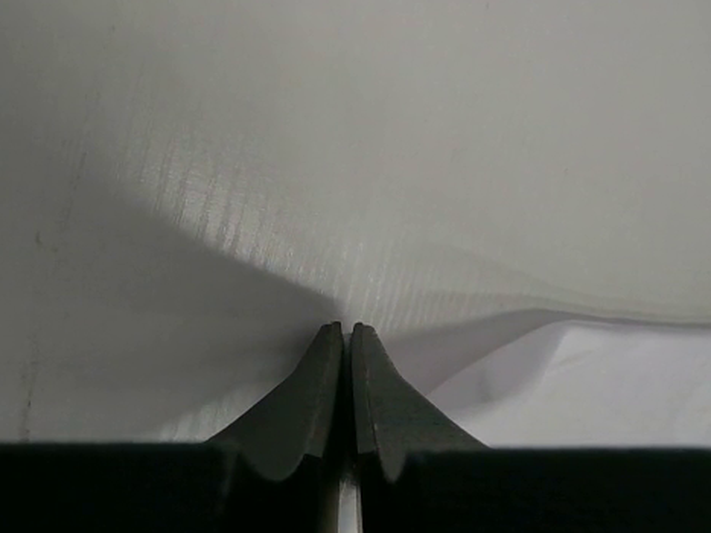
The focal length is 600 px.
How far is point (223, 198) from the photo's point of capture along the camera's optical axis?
12.7 cm

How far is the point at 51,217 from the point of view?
110 millimetres

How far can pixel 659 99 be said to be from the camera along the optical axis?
0.673 ft

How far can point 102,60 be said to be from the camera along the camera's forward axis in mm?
108

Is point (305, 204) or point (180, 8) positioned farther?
point (305, 204)

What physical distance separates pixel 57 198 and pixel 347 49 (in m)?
0.069

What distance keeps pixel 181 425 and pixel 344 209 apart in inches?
2.49

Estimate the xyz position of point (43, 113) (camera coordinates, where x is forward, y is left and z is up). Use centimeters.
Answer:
(10.5, 5.5, 2.7)

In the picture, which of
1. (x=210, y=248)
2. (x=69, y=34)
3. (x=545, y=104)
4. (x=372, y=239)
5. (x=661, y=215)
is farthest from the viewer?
(x=661, y=215)

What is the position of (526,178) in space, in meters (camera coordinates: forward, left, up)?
(0.178, -0.051, 0.026)

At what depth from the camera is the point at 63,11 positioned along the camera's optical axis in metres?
0.102

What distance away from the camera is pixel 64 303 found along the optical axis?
115 mm

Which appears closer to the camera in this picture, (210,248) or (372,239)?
(210,248)

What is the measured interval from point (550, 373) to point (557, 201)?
0.203 ft

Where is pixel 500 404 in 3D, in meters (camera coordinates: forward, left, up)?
(0.199, -0.048, -0.046)

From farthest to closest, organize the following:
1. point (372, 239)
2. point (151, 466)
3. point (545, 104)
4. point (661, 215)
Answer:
point (661, 215)
point (545, 104)
point (372, 239)
point (151, 466)

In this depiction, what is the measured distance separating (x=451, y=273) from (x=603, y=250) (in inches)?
2.86

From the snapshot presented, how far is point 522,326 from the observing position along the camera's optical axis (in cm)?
19.5

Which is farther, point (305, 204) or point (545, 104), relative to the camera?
point (545, 104)

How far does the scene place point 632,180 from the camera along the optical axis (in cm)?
20.9

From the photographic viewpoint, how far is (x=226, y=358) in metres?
0.138

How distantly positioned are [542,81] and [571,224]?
0.163 ft
